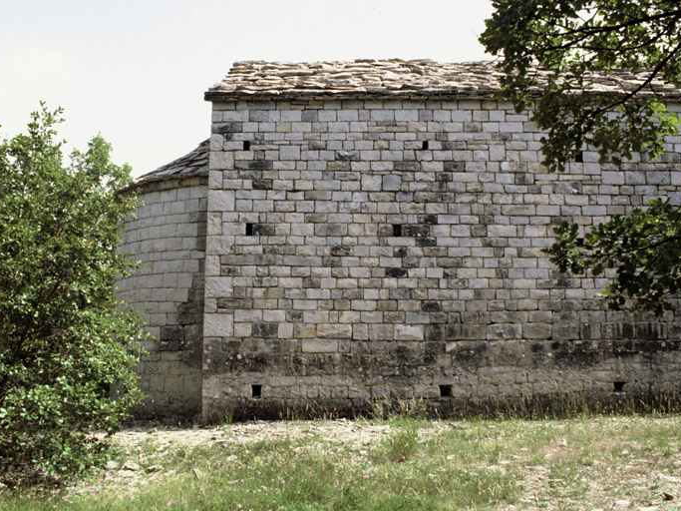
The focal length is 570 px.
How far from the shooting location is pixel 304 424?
7240 mm

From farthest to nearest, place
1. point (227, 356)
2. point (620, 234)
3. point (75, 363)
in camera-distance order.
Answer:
point (227, 356) → point (75, 363) → point (620, 234)

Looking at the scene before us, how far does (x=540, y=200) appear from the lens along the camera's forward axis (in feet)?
26.9

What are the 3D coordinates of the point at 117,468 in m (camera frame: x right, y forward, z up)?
(-2.29, 5.87, -2.19)

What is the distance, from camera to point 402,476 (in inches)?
202

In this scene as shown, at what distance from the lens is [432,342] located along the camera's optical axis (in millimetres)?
7826

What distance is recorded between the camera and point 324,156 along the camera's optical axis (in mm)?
8280

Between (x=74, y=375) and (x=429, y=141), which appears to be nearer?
(x=74, y=375)

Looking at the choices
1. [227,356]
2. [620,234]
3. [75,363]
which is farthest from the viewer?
[227,356]

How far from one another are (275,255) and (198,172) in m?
1.92

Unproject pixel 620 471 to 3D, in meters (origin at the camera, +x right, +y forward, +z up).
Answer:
(2.51, 5.13, -1.93)

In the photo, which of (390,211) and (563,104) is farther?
(390,211)

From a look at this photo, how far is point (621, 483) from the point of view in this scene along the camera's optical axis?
4.88 meters

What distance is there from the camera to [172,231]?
28.7 feet

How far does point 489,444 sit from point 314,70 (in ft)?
20.2

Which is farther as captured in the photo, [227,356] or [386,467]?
[227,356]

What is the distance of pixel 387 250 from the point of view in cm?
802

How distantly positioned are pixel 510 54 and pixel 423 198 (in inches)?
155

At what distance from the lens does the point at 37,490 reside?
5.08 meters

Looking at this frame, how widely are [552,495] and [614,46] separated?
12.1 feet

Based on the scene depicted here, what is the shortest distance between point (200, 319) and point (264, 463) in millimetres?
3241

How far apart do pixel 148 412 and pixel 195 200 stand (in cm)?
323

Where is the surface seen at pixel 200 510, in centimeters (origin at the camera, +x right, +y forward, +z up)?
(-111, 456, -203)
